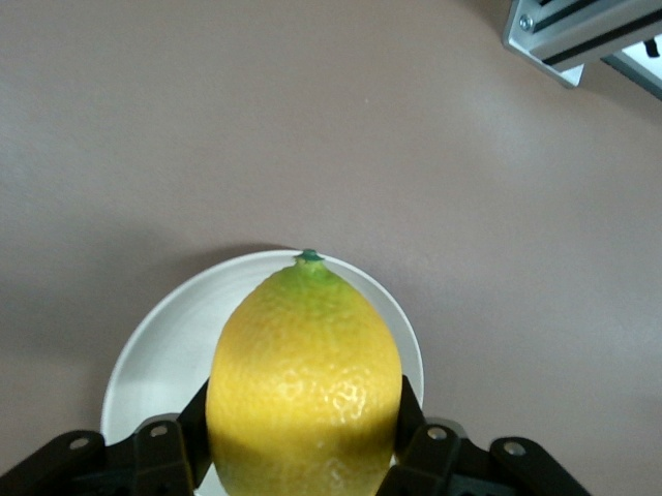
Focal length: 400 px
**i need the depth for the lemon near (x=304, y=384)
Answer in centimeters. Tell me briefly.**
About 10.0cm.

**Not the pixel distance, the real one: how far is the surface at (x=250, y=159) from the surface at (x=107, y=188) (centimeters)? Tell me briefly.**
Around 8.3cm.

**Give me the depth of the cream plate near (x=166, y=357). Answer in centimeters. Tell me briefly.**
It's roughly 22.9cm from the lens.

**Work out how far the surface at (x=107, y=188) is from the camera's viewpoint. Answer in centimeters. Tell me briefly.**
About 22.3cm from the camera.

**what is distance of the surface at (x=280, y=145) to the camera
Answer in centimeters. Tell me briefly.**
I'd say 25.5cm.

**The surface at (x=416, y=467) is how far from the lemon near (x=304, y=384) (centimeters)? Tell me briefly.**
Roughly 3.2cm.

